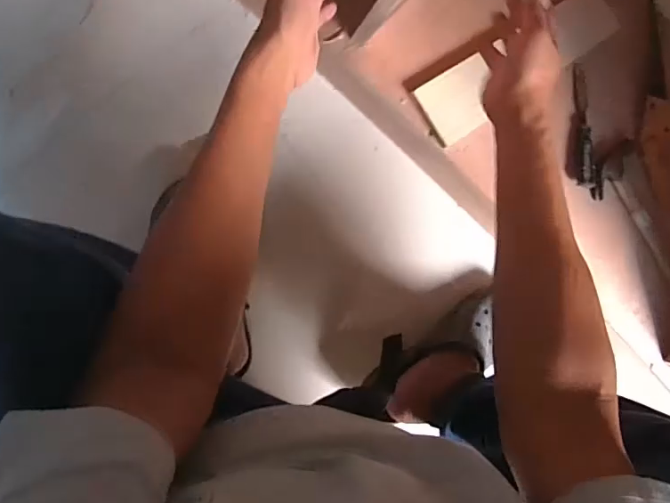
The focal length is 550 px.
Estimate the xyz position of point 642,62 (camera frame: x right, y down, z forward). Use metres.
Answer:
(0.464, -0.269, 0.693)

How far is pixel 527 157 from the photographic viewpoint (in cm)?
44.3

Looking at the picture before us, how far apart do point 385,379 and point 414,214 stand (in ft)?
1.115

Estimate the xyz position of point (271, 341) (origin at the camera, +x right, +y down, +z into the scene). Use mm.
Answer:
(-86, 125, 748)

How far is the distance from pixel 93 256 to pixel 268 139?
0.165m

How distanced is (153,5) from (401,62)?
0.381 metres

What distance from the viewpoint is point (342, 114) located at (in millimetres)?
779

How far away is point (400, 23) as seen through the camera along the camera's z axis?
64.0 centimetres

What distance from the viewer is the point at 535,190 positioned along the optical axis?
1.419 feet

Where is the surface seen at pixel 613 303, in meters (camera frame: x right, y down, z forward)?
(0.414, 0.090, 0.746)

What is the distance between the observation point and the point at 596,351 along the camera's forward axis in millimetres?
378

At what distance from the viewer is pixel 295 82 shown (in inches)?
17.38

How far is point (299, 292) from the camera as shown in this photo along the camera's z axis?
74.9 cm

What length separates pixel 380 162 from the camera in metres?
0.779

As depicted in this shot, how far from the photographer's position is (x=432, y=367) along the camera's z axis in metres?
0.679

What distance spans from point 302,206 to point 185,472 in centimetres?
47.6
